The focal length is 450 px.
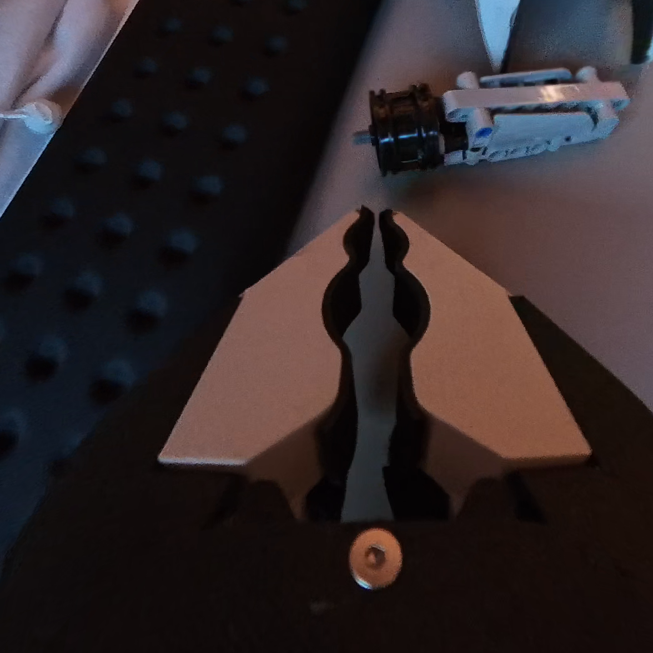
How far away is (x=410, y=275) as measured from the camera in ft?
0.324

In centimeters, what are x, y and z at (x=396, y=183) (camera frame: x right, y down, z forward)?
(2.8, -5.6, 16.2)

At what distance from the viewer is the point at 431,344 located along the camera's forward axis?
83 millimetres

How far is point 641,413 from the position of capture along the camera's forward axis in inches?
2.67

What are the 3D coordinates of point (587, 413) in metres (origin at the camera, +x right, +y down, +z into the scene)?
(0.042, 0.013, 0.069)

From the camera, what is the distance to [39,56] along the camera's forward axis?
0.173 m

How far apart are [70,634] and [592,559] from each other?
0.055 metres

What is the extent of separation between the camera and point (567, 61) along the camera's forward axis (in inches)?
6.19

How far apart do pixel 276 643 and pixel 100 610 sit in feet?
0.062

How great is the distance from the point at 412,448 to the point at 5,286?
0.145m

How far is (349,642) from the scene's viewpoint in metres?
0.051

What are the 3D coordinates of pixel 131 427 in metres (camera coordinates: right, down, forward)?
(-0.029, 0.014, 0.077)

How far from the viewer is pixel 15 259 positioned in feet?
0.525

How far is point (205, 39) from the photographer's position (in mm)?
166

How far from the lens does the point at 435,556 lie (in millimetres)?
55
